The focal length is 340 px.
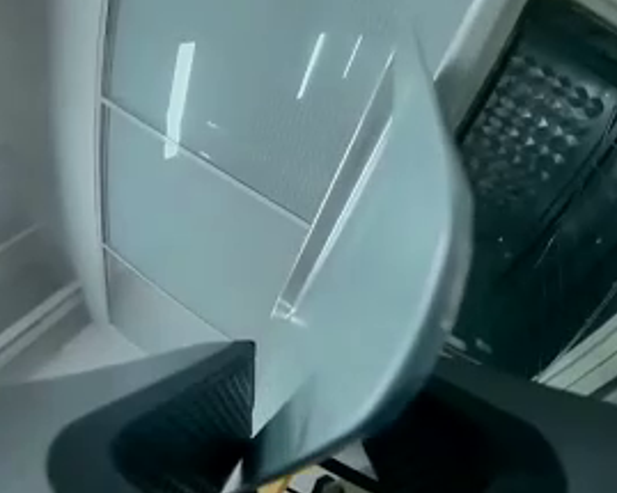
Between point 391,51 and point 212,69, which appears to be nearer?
point 391,51

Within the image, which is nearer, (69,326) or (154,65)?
(154,65)

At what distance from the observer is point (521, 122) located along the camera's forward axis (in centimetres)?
38.0

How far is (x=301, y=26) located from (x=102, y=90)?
112.2 centimetres

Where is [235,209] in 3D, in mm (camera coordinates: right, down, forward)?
(-319, -154, 1479)

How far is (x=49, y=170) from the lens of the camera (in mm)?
2038

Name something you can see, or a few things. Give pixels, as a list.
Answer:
- tray [377,257]

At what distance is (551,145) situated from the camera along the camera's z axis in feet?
1.234

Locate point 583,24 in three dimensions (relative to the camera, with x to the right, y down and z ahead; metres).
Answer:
(0.191, -0.142, 0.165)

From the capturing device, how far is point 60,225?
2.376 m

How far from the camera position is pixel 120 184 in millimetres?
1755

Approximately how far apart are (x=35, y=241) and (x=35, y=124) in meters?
1.313

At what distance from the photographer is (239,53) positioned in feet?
3.457

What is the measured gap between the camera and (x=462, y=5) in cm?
71.6

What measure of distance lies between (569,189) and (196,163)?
4.482 ft

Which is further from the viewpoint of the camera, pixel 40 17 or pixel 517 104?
pixel 40 17

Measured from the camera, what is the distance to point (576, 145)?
13.76 inches

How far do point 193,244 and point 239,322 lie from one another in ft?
1.736
